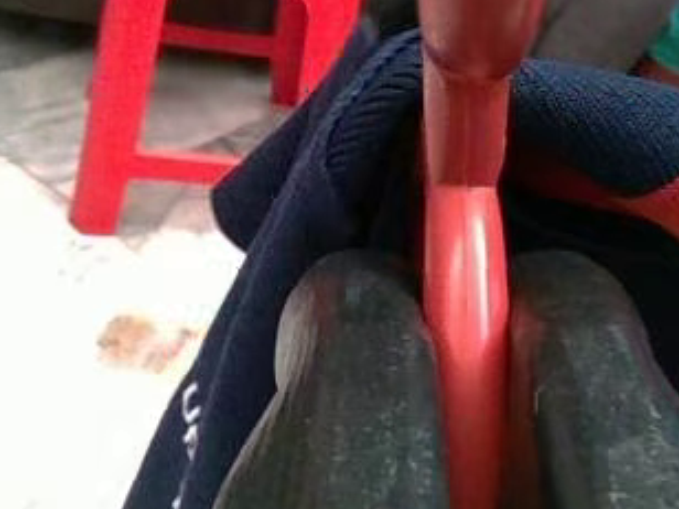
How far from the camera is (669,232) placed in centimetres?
10.4

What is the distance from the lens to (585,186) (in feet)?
0.34

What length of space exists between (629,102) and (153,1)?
3.123ft

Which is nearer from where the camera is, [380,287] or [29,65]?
[380,287]

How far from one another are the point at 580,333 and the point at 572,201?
0.04 meters

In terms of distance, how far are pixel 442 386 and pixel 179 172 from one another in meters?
1.05

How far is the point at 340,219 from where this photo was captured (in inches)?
4.08

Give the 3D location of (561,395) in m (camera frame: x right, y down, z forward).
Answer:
(0.017, 0.011, 0.066)

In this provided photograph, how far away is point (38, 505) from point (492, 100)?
2.850 feet

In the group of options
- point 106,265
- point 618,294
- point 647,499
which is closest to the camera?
point 647,499

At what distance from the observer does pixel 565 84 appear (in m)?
0.10

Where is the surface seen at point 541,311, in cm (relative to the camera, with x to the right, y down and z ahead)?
(1.8, 0.5, 7.7)

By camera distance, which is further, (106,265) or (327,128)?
(106,265)

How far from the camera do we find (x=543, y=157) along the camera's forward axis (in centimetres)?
10.2

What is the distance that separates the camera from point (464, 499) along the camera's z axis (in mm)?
74

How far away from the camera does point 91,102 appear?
1051mm

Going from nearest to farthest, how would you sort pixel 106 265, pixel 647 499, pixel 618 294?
1. pixel 647 499
2. pixel 618 294
3. pixel 106 265

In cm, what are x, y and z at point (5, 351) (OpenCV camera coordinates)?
(-35.4, 10.3, 96.4)

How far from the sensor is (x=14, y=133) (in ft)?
3.94

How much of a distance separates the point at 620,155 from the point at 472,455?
0.132 ft

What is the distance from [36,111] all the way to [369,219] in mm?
1230

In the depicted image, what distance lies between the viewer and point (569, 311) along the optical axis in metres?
0.08

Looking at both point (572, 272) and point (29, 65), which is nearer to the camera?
point (572, 272)
